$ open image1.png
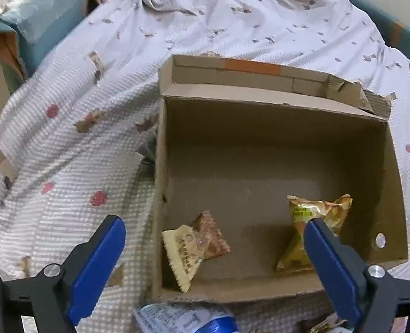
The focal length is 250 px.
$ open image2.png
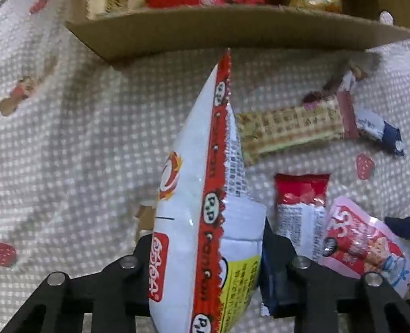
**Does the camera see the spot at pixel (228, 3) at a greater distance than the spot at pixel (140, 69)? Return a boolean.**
false

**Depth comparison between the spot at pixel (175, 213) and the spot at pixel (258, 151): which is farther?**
spot at pixel (258, 151)

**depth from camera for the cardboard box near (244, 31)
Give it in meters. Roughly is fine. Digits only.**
0.15

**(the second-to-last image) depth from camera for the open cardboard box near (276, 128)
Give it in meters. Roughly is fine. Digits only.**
0.28

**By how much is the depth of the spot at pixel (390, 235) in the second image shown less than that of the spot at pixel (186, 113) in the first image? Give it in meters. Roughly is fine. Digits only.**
0.09

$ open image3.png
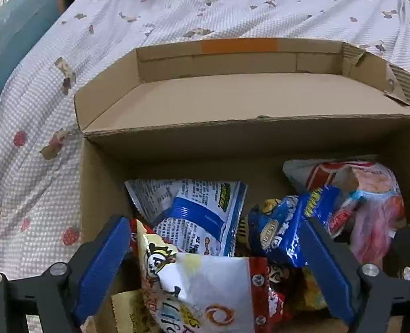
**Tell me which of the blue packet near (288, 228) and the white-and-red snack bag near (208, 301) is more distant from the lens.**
blue packet

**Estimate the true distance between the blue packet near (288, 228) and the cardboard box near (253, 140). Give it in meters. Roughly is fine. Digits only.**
0.07

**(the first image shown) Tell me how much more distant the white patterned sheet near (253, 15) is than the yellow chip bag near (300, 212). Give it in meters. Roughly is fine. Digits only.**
0.52

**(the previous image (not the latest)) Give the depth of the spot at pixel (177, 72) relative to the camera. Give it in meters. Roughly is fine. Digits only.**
0.18

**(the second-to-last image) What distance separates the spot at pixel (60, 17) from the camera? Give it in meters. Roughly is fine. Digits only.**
0.19

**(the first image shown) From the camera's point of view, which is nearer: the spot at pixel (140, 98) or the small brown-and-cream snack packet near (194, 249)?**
small brown-and-cream snack packet near (194, 249)

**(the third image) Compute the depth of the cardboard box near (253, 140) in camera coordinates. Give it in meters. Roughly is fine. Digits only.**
0.19

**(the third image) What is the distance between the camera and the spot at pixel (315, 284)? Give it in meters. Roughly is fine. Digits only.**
0.17

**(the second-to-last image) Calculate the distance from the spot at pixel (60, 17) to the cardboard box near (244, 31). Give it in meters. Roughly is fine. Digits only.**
0.19

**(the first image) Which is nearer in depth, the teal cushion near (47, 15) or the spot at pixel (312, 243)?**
spot at pixel (312, 243)

